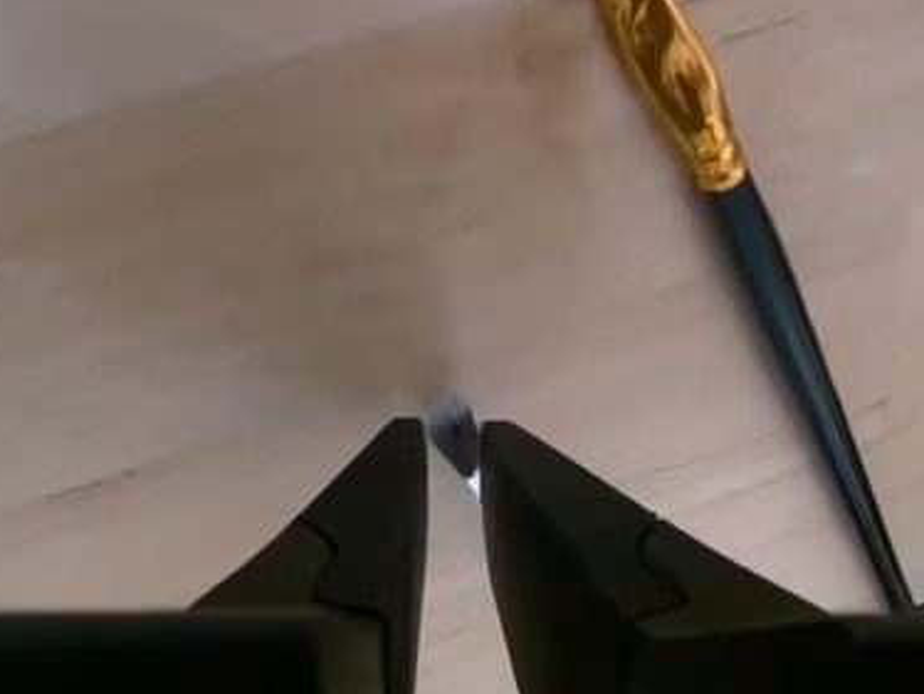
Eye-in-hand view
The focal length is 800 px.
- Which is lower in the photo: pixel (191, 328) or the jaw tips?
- In the photo, the jaw tips appear lower than pixel (191, 328).
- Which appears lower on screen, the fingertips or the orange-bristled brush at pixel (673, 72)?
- The fingertips are lower in the photo.
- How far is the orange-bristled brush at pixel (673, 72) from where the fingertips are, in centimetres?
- 5.7 centimeters away.
